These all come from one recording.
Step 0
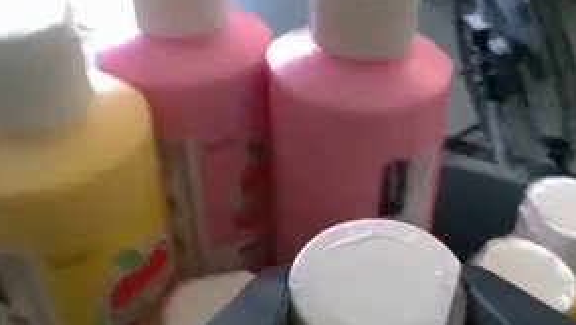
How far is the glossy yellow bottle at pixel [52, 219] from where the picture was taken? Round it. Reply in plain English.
13 centimeters or so.
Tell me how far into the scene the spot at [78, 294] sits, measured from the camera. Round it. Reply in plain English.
About 15 centimeters from the camera.
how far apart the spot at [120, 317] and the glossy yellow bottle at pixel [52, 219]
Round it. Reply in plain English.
About 3 centimeters.
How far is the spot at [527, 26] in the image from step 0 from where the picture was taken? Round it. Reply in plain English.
Its depth is about 136 centimeters.
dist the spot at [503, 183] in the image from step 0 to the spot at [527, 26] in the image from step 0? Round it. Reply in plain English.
About 126 centimeters, straight-line.
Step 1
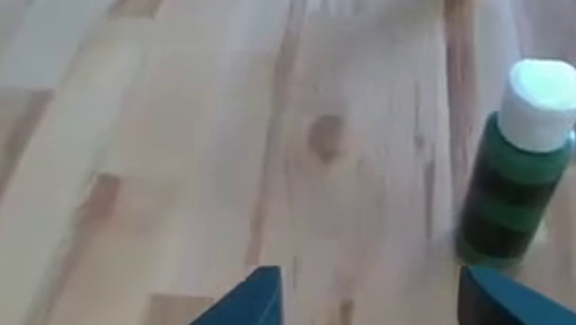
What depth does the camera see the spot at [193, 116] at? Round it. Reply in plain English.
Around 35 centimeters.
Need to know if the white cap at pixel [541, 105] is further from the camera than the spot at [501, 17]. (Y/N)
N
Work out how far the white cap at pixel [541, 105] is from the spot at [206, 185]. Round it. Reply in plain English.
I'd say 17 centimeters.
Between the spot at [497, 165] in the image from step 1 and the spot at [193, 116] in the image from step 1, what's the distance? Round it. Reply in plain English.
18 centimeters or so.
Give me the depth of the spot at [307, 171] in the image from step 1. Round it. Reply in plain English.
32 centimeters, roughly.
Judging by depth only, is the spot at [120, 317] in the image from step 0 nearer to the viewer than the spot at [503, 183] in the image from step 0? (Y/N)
Y
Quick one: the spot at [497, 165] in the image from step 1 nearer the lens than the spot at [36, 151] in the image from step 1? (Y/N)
Y
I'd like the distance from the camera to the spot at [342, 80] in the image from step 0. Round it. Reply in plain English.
Roughly 16 centimeters from the viewpoint.
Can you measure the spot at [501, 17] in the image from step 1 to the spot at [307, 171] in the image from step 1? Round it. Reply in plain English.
Somewhere around 18 centimeters.
